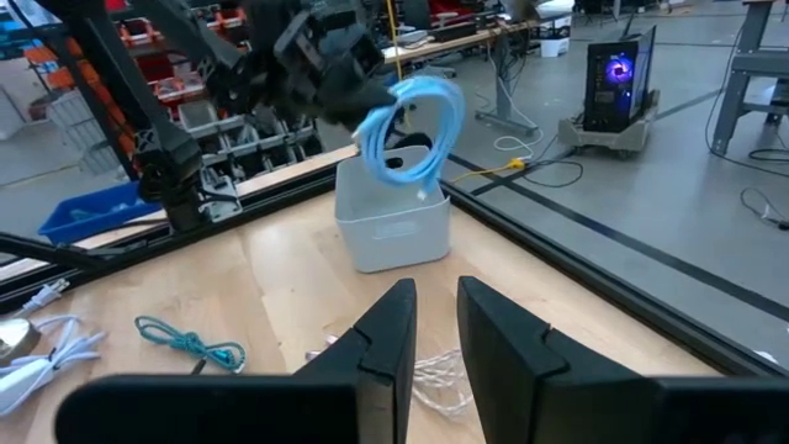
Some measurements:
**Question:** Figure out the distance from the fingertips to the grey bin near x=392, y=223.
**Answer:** 34.4 cm

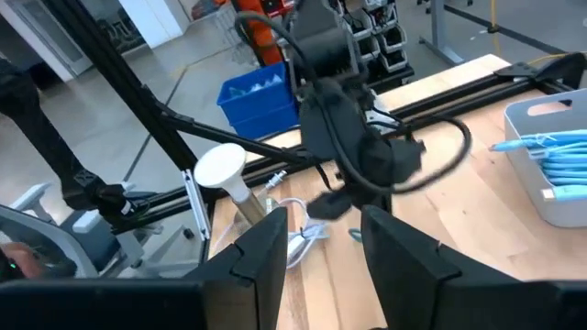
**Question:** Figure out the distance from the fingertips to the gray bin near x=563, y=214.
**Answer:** 41.7 cm

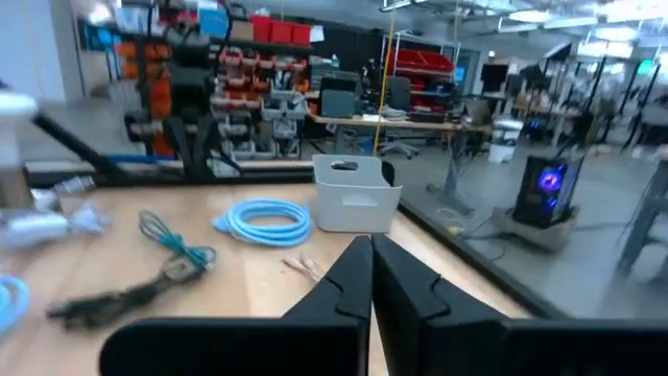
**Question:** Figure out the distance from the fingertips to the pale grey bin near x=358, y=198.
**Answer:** 40.3 cm

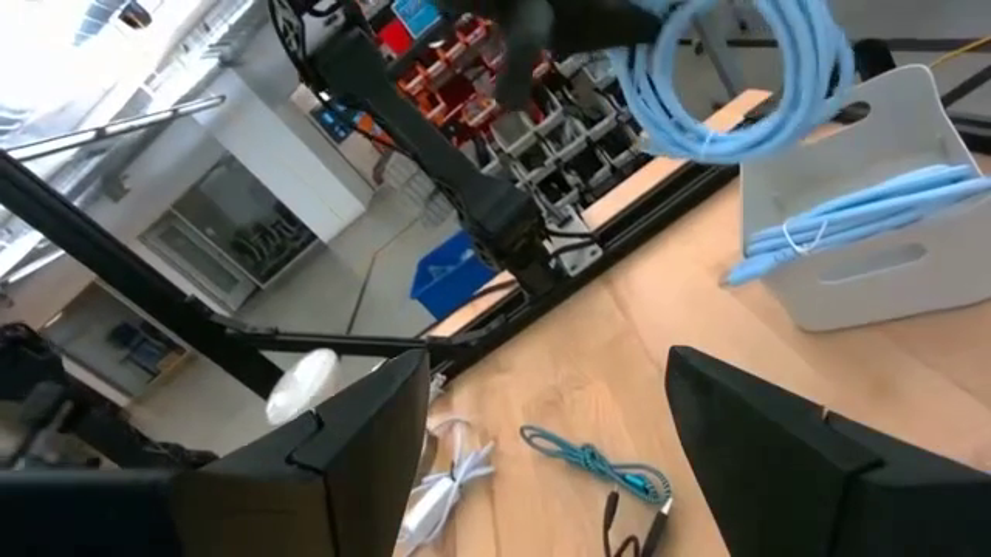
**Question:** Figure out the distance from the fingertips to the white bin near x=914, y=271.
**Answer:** 29.6 cm

